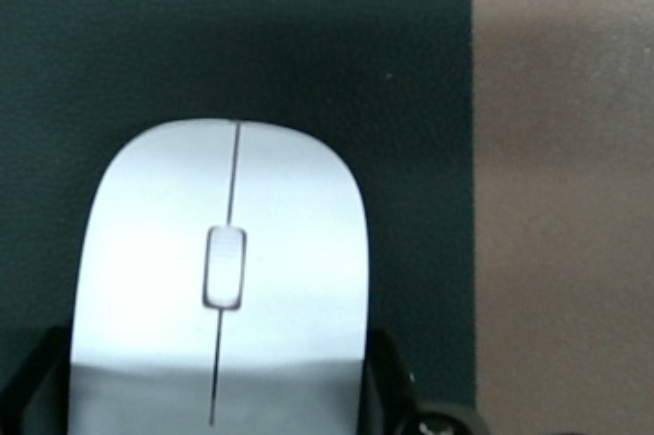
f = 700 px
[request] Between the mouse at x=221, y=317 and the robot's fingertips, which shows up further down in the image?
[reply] The robot's fingertips
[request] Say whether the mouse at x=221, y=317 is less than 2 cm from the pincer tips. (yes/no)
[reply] No
